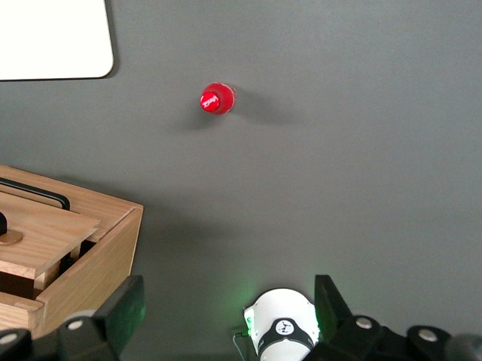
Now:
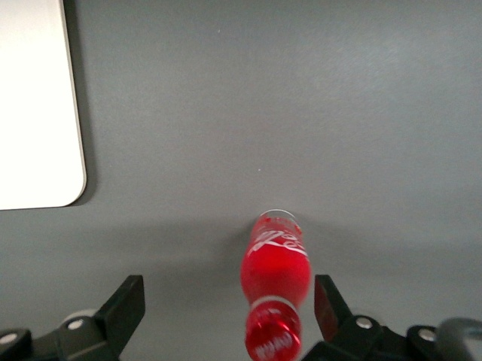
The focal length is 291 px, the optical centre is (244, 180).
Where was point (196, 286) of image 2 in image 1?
[178, 127]
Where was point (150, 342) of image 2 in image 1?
[152, 160]
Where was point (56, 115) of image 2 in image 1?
[93, 19]
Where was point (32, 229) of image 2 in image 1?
[80, 91]
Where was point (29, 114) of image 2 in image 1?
[76, 17]
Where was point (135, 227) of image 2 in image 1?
[143, 92]
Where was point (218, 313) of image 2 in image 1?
[190, 144]
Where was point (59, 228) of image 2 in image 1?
[98, 91]
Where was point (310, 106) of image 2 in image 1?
[244, 22]
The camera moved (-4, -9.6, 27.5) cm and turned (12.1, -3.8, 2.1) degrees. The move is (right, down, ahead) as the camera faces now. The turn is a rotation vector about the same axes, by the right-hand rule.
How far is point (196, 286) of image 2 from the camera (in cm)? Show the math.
Same point in image 1: (178, 127)
Lens distortion: small
Corrected for the turn = (178, 127) rotated by (-12.1, 3.8, -2.1) degrees = (198, 191)
Parallax in y = 191 - 286 = -95 px
Pixels from centre = 191 - 180 = 11 px
Depth = (focal length × move down - pixels from centre × move ahead) / parallax = (291 × (-9.6) - 11 × 27.5) / (-95) = (-2793.6 - 302.5) / (-95) = -3096.1 / (-95) = 32.6 cm
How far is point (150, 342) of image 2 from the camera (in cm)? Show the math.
Same point in image 1: (152, 160)
Lens distortion: small
Corrected for the turn = (152, 160) rotated by (-12.1, 3.8, -2.1) degrees = (173, 225)
Parallax in y = 225 - 342 = -117 px
Pixels from centre = 225 - 180 = 45 px
Depth = (focal length × move down - pixels from centre × move ahead) / parallax = (291 × (-9.6) - 45 × 27.5) / (-117) = (-2793.6 - 1237.5) / (-117) = -4031.1 / (-117) = 34.5 cm
